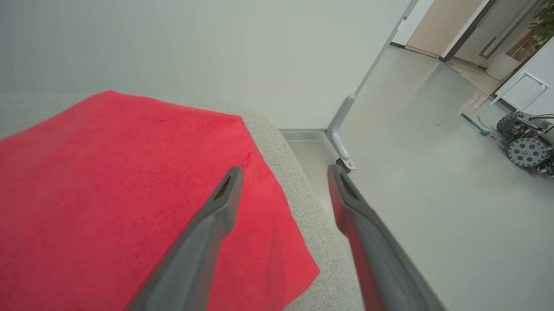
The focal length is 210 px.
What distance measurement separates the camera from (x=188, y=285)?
58 millimetres

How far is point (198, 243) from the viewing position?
0.069 meters

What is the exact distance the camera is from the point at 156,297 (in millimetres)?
52

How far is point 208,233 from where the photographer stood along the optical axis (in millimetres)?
74

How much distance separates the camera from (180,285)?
0.056m

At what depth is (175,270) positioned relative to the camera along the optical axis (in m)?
0.059
